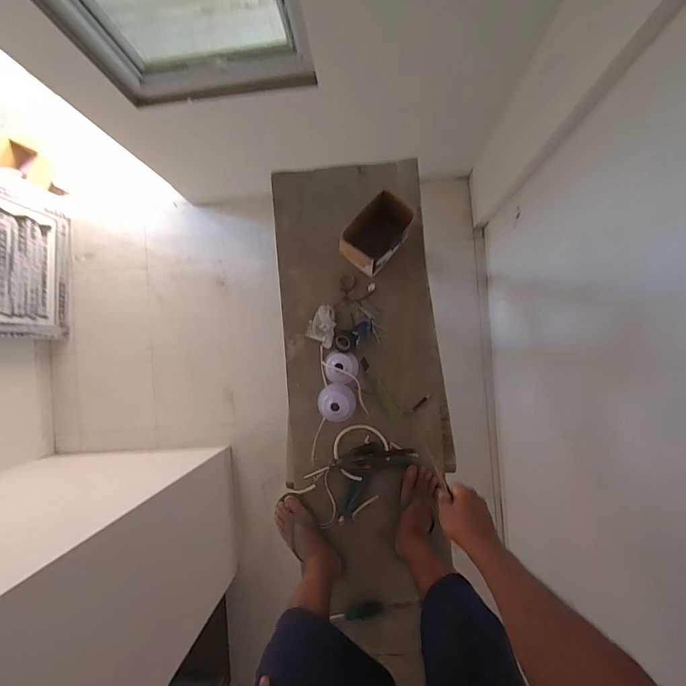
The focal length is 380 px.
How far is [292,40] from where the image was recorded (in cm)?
125.3

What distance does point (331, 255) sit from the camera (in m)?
1.018

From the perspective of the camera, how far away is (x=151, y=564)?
1.447 metres

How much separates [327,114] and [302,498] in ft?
6.691

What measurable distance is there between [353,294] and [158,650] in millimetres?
1515

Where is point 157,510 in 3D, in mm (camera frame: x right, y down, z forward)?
(-730, 656, 1492)

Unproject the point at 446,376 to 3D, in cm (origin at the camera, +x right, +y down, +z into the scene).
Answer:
(63.7, 20.4, 233.1)

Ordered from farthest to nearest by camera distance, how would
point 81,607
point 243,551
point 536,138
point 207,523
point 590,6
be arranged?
point 243,551
point 207,523
point 536,138
point 81,607
point 590,6

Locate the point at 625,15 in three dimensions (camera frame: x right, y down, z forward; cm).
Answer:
(65.2, -75.5, 87.7)

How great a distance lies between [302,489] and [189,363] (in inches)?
65.15

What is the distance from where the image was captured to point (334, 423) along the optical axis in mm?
1009

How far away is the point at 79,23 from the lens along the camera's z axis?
1.106 meters

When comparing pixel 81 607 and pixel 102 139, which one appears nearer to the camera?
pixel 81 607

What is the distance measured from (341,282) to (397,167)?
1.130 feet

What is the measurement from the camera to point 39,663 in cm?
100.1

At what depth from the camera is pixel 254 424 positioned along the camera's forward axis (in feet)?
7.726

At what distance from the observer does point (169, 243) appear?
2312 millimetres

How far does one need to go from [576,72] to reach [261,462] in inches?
90.35

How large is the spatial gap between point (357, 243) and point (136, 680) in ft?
5.359

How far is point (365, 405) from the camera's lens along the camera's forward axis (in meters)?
1.001

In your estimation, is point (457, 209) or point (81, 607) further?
point (457, 209)

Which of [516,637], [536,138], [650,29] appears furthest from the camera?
[536,138]
